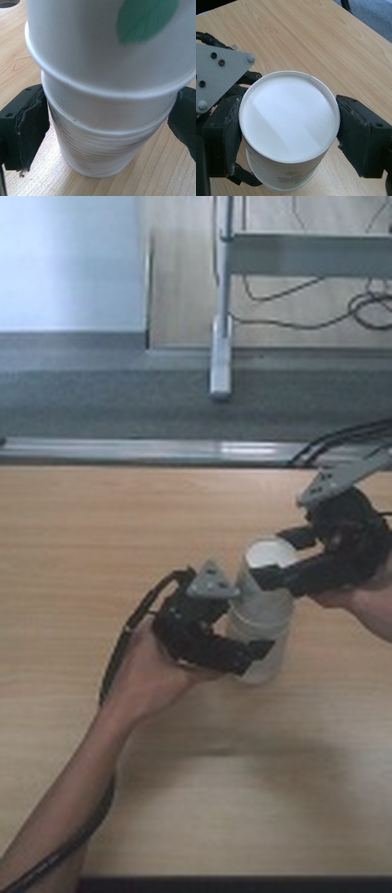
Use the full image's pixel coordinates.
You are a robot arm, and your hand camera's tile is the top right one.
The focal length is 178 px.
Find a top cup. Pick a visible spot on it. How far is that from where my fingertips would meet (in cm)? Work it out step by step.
Where the fingertips would meet: pixel (286, 108), depth ~ 11.2 cm
Top cup: pixel (289, 122), depth ~ 8.8 cm
Forward = object depth - fingertip depth = 8.8 - 11.2 = -2.4 cm
Right of the fingertips ~ 0.0 cm
Down from the fingertips ~ 0.5 cm
Distance = sqrt(forward**2 + right**2 + down**2) = sqrt((-2.4)**2 + 0.0**2 + 0.5**2) = 2.5 cm
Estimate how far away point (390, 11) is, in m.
1.326
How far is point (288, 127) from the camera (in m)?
0.087
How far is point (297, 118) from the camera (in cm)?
8.9
